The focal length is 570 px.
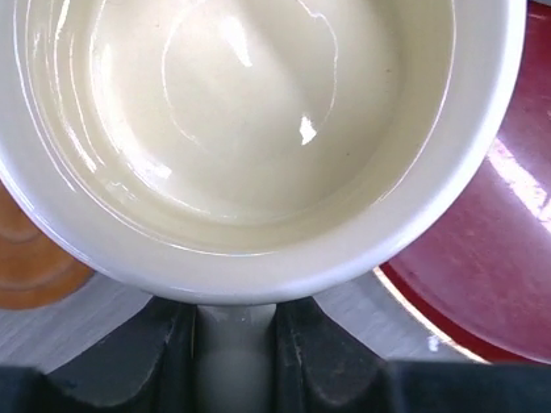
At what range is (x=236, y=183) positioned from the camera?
127mm

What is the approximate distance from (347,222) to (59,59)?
0.068 m

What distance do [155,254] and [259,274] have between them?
19 mm

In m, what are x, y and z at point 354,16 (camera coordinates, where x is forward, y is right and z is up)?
(0.124, 0.017, 0.041)

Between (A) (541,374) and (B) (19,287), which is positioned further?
(B) (19,287)

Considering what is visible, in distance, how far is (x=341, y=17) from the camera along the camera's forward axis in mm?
125

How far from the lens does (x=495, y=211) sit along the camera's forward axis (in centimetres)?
28.8

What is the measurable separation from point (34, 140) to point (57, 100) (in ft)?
0.045

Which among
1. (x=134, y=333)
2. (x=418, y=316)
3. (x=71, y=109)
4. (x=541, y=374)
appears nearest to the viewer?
(x=541, y=374)

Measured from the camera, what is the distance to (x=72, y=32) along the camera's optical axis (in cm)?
12.0

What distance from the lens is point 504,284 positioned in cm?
28.6

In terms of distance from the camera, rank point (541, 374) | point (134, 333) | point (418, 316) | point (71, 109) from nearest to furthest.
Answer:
point (541, 374) → point (134, 333) → point (71, 109) → point (418, 316)

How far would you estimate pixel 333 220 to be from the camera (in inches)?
4.36

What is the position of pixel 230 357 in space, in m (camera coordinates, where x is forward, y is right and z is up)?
(0.114, -0.009, -0.030)

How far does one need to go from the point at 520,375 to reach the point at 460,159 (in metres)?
0.067

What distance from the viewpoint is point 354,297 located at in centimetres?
29.2

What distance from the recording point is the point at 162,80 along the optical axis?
0.128m

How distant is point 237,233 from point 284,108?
0.099 feet

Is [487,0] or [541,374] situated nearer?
[541,374]

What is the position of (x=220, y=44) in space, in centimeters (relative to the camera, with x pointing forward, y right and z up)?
(12.7, -1.3, 3.6)

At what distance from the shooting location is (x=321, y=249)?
10.1 centimetres

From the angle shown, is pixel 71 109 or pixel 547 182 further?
pixel 547 182

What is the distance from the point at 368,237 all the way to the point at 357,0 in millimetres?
55
